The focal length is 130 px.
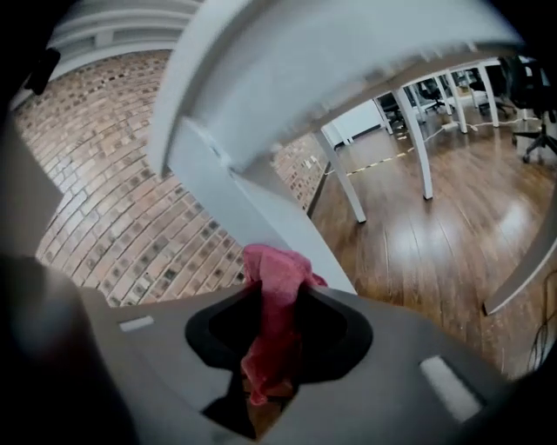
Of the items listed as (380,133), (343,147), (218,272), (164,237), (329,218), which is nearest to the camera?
(164,237)

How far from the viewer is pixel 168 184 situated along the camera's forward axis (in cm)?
53.2

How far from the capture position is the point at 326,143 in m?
0.660

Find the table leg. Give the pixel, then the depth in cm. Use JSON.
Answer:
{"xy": [236, 199], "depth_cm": 8.5}

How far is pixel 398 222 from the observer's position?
2.180 feet

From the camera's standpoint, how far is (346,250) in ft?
2.609

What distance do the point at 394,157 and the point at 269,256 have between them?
188.2 cm

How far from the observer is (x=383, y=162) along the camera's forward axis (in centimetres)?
125.7

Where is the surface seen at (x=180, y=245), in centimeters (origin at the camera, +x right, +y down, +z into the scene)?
(-47.8, 12.9, 52.9)

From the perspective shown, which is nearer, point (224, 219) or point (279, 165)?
point (224, 219)

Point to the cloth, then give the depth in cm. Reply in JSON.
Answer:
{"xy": [277, 278], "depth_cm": 8.9}

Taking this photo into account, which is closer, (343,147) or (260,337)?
(260,337)

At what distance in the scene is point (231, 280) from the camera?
2.180 ft

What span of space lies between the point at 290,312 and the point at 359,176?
1.700 m

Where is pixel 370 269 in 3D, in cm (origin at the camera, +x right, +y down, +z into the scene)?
(47.5, 27.5, 59.6)

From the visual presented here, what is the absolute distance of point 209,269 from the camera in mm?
599

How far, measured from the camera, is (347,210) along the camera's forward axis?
42.88 inches

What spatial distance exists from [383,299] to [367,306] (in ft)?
2.162

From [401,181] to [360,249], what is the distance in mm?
766
